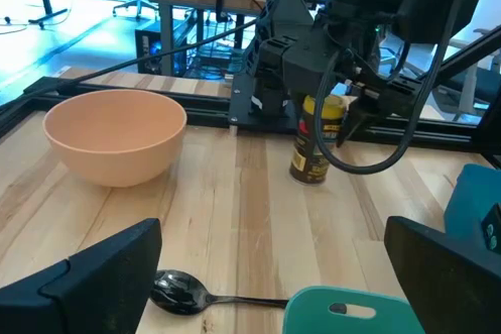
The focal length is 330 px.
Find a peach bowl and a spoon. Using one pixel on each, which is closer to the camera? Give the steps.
Peach bowl: at (113, 128), depth ≈ 41.7 cm
Spoon: at (180, 295), depth ≈ 25.9 cm
Depths: 25.9 < 41.7
Answer: spoon
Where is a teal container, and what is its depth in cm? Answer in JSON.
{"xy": [324, 332], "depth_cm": 24.3}
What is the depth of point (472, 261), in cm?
7.2
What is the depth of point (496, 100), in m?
0.497
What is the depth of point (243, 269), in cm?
30.5
